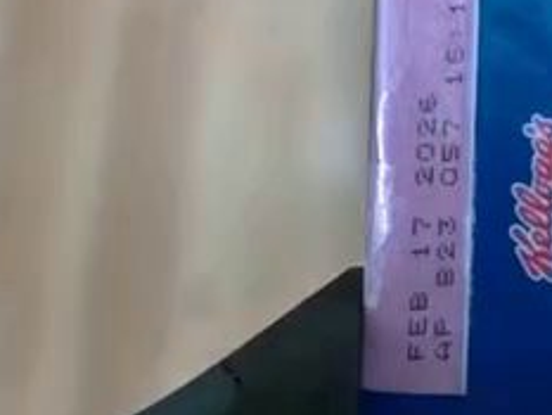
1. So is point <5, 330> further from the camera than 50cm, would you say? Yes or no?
No.
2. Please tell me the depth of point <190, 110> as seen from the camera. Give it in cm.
34.3cm.
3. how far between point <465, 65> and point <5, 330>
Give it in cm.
28.4cm.
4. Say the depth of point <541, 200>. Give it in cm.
8.5cm.
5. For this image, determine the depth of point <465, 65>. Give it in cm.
8.7cm.
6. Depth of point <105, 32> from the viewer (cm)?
34.6cm.
